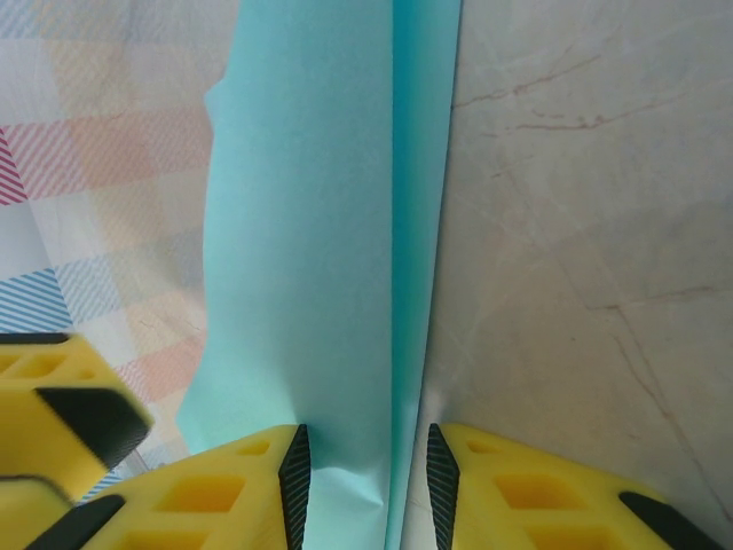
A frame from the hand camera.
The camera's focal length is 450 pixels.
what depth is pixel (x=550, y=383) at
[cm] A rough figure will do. 7 cm
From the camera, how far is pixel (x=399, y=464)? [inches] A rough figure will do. 4 in
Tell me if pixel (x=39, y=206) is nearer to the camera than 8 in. no
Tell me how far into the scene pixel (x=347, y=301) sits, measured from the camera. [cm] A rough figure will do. 9 cm
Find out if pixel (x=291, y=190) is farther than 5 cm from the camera yes
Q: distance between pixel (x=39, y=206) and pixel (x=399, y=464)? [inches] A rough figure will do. 19 in
